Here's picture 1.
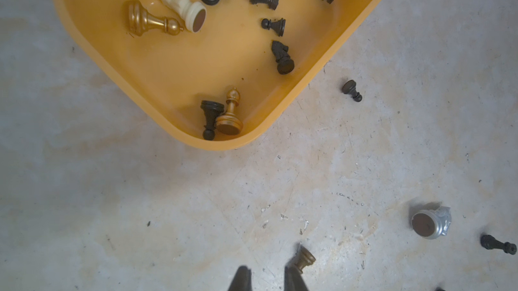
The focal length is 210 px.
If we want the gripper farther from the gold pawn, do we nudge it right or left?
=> Right.
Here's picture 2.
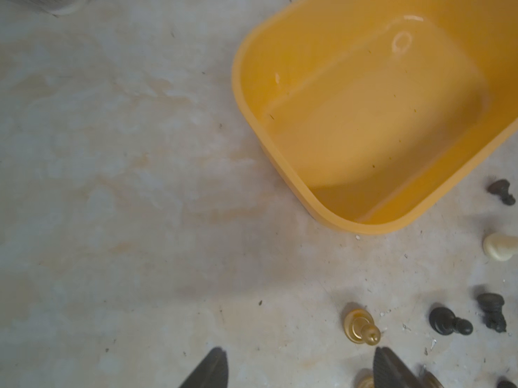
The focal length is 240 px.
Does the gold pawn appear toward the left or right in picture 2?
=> Right.
